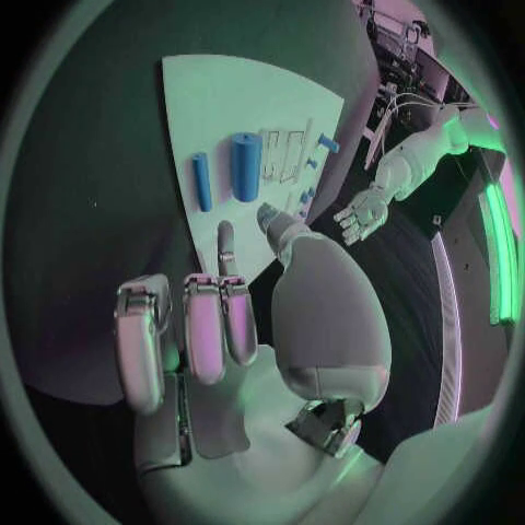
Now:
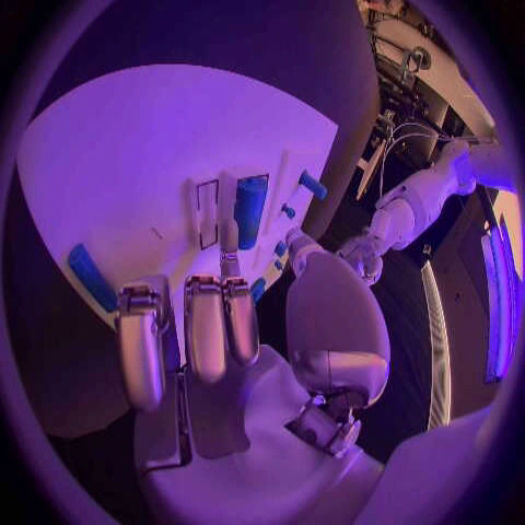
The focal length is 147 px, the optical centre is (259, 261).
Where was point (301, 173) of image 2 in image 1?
[319, 136]
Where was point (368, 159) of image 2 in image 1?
[373, 129]
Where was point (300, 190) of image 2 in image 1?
[319, 148]
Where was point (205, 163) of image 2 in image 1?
[269, 121]
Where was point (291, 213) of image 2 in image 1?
[314, 165]
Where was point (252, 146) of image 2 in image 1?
[292, 113]
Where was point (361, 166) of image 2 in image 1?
[367, 136]
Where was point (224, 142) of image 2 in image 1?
[279, 109]
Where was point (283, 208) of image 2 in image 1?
[308, 161]
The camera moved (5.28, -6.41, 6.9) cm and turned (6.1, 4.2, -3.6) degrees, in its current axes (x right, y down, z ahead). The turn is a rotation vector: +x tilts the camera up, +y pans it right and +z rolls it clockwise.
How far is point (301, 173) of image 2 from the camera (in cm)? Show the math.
Match in image 1: (319, 136)
Lens distortion: too large to triangulate
Estimated depth ≈ 21.3 cm
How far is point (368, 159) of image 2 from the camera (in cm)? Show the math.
Match in image 1: (373, 129)
Lens distortion: too large to triangulate
Estimated depth ≈ 110.3 cm
